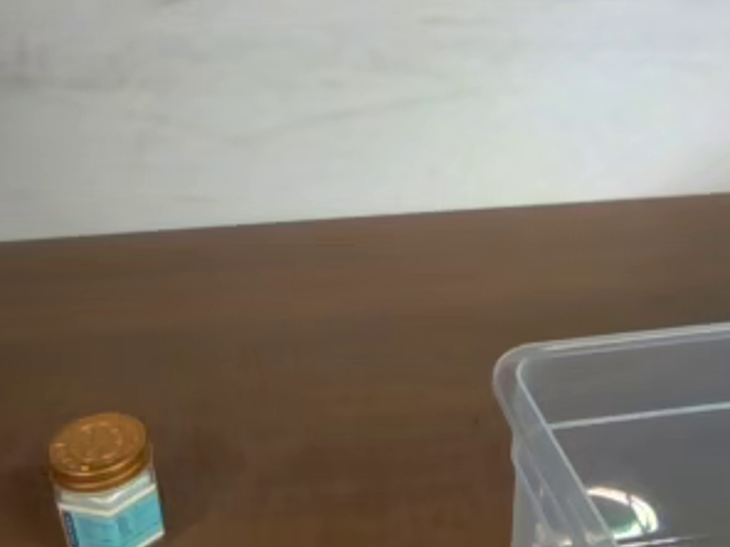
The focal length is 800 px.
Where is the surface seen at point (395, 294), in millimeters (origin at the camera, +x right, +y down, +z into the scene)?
(19, 14, 520)

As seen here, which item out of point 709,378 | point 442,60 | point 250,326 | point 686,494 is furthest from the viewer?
point 442,60

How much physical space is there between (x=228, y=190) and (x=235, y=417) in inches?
9.99

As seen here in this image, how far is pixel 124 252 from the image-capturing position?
0.58 m

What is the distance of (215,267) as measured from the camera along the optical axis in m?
0.56

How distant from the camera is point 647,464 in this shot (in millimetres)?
301

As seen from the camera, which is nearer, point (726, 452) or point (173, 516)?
point (726, 452)

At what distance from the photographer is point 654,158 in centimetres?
65.4

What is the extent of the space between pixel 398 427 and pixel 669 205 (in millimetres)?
365

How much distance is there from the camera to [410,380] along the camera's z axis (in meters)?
0.43

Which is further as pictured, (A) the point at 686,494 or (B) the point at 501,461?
(B) the point at 501,461

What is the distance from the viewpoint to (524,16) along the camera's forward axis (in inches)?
23.23

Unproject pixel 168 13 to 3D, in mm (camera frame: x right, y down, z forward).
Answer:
(-136, -178, 553)

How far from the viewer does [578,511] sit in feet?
0.69

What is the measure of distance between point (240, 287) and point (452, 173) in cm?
20.1

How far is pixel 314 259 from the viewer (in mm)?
566

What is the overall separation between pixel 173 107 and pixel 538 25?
0.27 metres

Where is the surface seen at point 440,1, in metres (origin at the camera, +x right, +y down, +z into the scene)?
(0.052, -0.191, 0.577)

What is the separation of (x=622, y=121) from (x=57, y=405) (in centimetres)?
46.3

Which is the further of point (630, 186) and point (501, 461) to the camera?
point (630, 186)

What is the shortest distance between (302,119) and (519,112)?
0.16 meters

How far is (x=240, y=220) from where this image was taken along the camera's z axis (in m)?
0.62

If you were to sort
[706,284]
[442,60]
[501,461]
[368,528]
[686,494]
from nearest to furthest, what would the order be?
[686,494]
[368,528]
[501,461]
[706,284]
[442,60]
